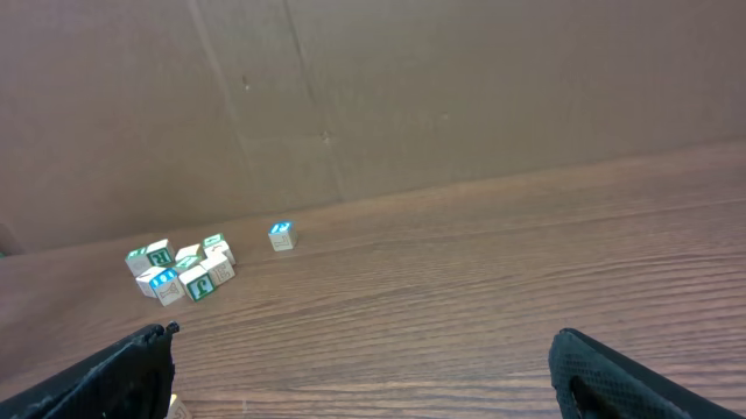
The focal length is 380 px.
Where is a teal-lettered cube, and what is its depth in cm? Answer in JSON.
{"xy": [159, 250], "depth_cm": 58.2}
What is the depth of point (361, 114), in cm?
58.9
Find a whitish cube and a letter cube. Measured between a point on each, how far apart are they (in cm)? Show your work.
Whitish cube: at (216, 263), depth: about 49.4 cm
Letter cube: at (283, 236), depth: about 53.8 cm
Difference across the image: about 8.5 cm
Depth difference = 53.8 - 49.4 = 4.4 cm
Distance = sqrt(difference across the image^2 + depth difference^2) = sqrt(8.5^2 + 4.4^2) = 9.6 cm
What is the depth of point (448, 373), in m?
0.301
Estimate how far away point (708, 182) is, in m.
0.456
